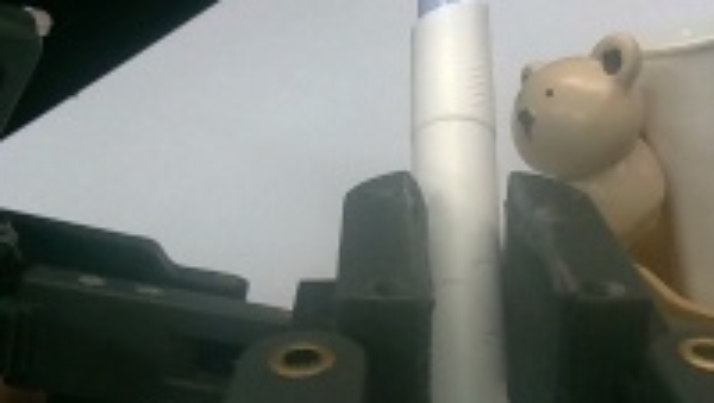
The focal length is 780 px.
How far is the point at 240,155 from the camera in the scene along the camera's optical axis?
36.0 cm

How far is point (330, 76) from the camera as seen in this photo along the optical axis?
0.392 metres

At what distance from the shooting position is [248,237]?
0.312 metres

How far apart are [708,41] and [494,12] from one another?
24.8cm

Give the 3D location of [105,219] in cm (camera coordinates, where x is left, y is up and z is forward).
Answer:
(11.1, -0.8, 35.1)

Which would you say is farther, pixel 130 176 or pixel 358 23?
pixel 358 23

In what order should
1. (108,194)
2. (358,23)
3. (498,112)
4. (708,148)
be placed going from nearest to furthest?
1. (708,148)
2. (498,112)
3. (108,194)
4. (358,23)

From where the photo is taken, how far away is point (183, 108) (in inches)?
16.17

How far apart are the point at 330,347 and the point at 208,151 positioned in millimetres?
310

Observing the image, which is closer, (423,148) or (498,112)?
(423,148)

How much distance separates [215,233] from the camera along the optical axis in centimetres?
32.0

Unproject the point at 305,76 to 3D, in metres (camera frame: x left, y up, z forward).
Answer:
(0.025, 0.063, 0.399)

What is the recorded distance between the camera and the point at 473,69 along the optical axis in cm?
10.7

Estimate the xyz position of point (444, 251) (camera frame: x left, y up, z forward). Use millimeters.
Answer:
(-11, -6, 93)

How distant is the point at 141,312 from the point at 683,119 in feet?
0.368

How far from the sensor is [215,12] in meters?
0.500

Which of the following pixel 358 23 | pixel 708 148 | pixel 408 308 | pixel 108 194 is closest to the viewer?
pixel 408 308

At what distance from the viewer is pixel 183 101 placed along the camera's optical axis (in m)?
0.418

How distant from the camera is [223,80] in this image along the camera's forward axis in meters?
0.422

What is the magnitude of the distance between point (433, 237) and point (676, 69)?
0.085 metres

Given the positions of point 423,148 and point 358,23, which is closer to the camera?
point 423,148

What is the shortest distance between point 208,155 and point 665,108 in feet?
0.818
